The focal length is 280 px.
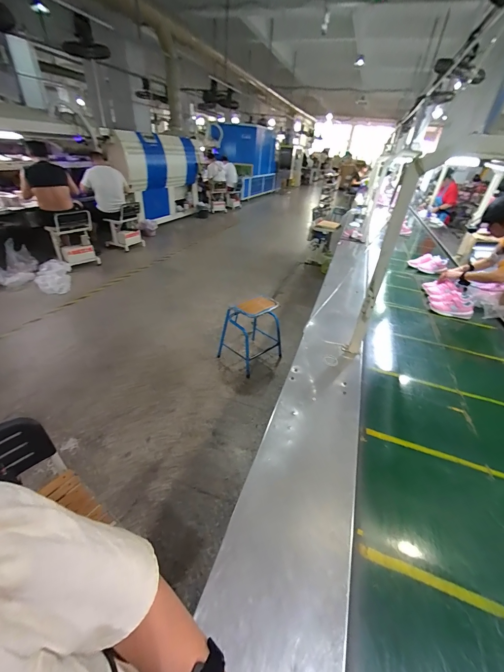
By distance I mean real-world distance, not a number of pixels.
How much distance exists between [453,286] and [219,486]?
1.69 metres

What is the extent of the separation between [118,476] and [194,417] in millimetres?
472

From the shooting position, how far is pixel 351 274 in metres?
2.13

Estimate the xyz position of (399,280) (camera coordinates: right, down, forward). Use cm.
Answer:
(102.2, -38.1, 193.0)

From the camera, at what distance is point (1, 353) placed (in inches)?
74.33

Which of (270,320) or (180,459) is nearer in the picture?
(180,459)

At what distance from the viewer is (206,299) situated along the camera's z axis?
2660 millimetres

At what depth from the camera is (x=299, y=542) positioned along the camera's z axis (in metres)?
0.61

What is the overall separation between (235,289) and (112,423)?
1.54 meters

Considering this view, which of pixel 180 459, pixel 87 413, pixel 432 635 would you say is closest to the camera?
pixel 432 635

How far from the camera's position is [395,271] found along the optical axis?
2078mm

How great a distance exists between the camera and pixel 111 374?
6.129 ft

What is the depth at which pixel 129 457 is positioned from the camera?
139.6 centimetres

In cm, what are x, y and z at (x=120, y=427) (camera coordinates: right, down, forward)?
(-72.2, 50.0, 153.2)

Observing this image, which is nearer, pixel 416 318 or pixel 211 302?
pixel 416 318

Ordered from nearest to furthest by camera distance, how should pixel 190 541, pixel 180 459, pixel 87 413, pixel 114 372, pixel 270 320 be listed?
pixel 190 541, pixel 180 459, pixel 87 413, pixel 114 372, pixel 270 320

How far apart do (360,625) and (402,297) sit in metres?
1.62

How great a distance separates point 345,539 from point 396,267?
1966 millimetres

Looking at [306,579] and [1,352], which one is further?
[1,352]

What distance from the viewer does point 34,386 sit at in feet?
5.57

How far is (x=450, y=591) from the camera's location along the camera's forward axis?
1.839 feet

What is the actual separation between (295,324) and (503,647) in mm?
2133

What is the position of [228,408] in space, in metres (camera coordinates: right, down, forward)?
(-0.146, 0.442, 1.704)
